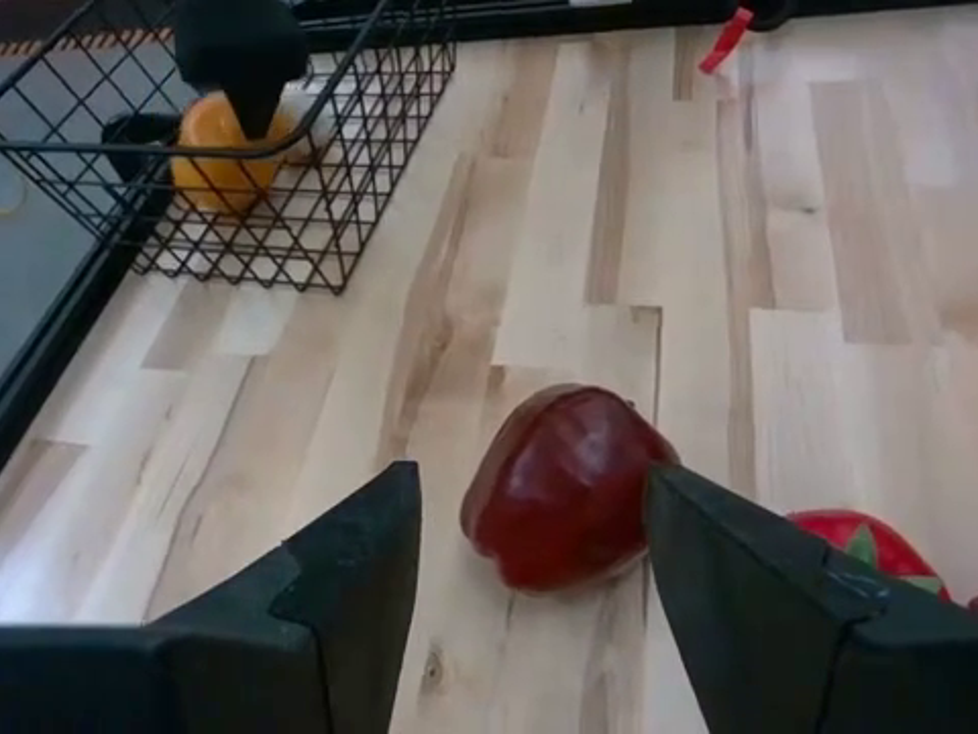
How far is the dark red fruit at pixel [565, 486] beyond where the jaws currently end, along the gripper axis?
A) 33.8 centimetres B) 59.6 centimetres C) 10.9 centimetres D) 19.2 centimetres
C
Q: lateral offset of the dark red fruit at pixel [565, 486] from the end effector's fingertips.
A) left: 2.2 centimetres B) right: 2.2 centimetres
B
